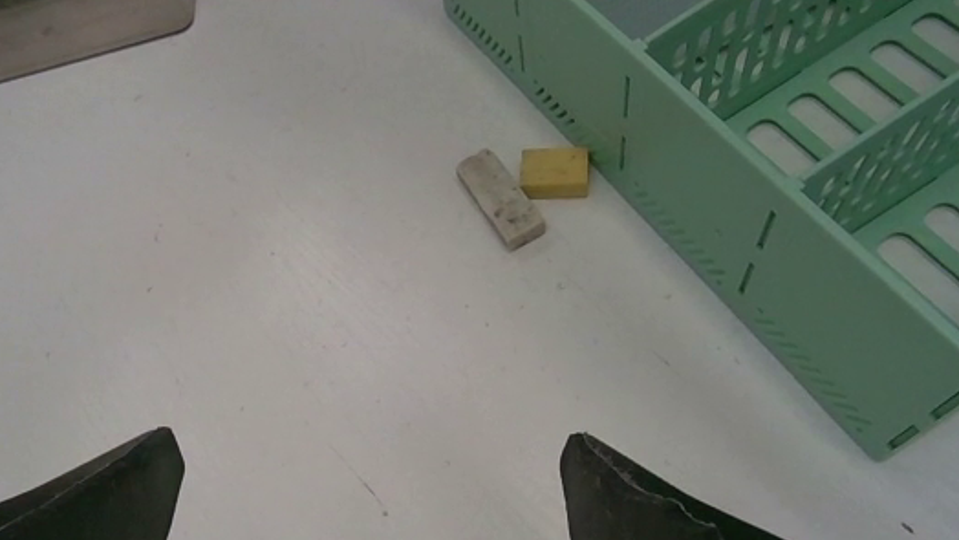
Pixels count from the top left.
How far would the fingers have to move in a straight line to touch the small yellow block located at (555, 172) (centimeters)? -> About 23.8 cm.
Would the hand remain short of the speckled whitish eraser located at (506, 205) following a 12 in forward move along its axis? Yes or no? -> No.
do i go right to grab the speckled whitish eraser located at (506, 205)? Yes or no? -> Yes.
